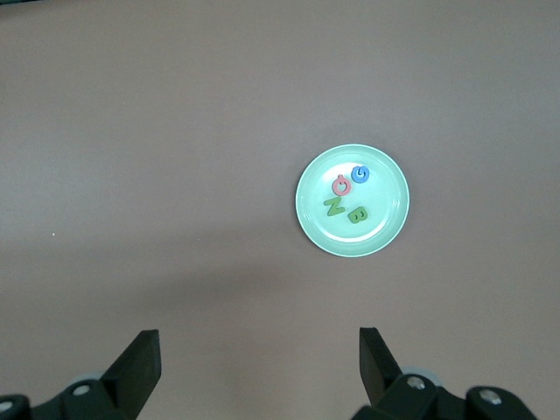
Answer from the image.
what is distance of the plate to the camera
[a] 38.7 cm [b] 60.8 cm [c] 24.6 cm
[b] 60.8 cm
In this image, is the plate narrower than 10 cm?
[a] Yes [b] No
[b] No
